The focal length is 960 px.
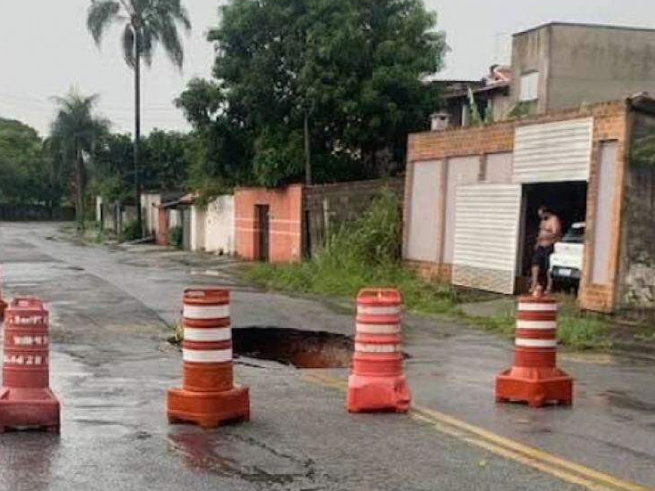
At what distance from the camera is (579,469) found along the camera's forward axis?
6.86 metres

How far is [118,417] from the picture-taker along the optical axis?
27.5ft

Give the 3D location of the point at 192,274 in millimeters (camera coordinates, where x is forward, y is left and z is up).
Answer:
(30051, 4246, -898)

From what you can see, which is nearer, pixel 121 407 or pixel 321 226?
pixel 121 407

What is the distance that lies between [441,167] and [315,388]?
14525mm

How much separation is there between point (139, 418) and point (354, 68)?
25.7m

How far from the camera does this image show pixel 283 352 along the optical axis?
46.8ft

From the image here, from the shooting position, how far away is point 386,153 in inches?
1414

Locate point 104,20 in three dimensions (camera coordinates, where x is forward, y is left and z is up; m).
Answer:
(50.72, 11.92, 12.07)

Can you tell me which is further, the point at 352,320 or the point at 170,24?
the point at 170,24

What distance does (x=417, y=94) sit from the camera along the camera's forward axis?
1307 inches

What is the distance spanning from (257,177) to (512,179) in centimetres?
1611

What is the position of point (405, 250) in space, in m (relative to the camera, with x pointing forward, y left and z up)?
(25.64, -2.07, -0.14)

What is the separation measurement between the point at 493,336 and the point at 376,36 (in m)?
19.8

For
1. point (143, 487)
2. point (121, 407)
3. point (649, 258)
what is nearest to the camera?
point (143, 487)

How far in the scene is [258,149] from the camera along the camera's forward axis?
35.0 meters

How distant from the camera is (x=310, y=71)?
106ft

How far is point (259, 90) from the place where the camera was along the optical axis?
3368 centimetres

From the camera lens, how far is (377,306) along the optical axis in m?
8.87

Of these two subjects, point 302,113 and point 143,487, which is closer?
point 143,487

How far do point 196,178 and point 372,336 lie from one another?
34653mm

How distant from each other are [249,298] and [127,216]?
148ft

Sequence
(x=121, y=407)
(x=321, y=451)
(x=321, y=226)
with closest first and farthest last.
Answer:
1. (x=321, y=451)
2. (x=121, y=407)
3. (x=321, y=226)
